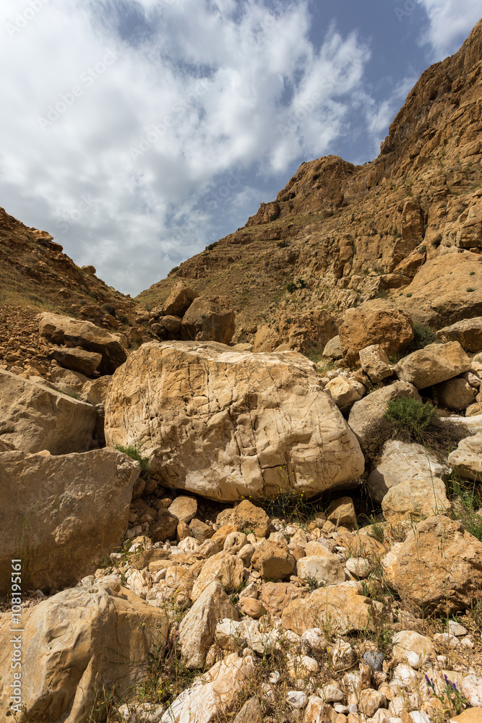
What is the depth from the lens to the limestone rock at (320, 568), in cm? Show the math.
Opposite edges: (296, 571), (344, 571)
Real span parallel to the image plane ≈ 37.3 cm
Span in pixels = 344 - 296 = 48 px
Focal length ≈ 310 px
Depth = focal length · real span / span in pixels = 310 · 37.3 / 48 = 240.9 cm
